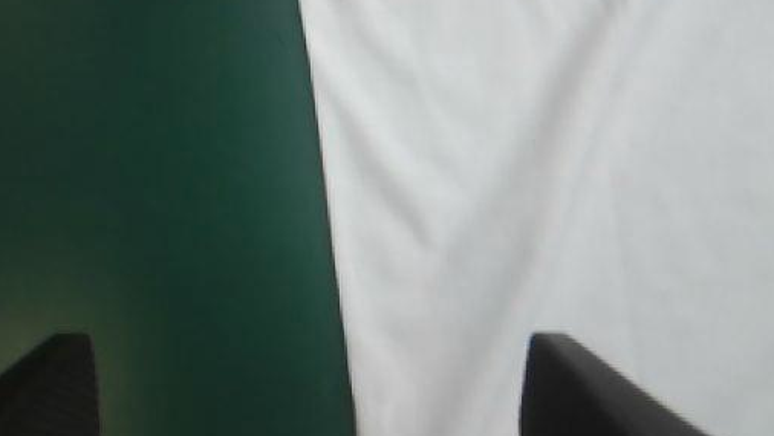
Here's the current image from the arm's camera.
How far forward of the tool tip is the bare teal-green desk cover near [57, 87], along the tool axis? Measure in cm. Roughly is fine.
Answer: 21 cm
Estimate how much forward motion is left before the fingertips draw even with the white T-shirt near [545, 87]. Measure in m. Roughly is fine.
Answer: 0.20 m
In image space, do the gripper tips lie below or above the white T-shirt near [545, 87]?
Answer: below
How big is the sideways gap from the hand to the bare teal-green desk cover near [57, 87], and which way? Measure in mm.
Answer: left: 105 mm
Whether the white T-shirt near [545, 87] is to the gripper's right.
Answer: yep
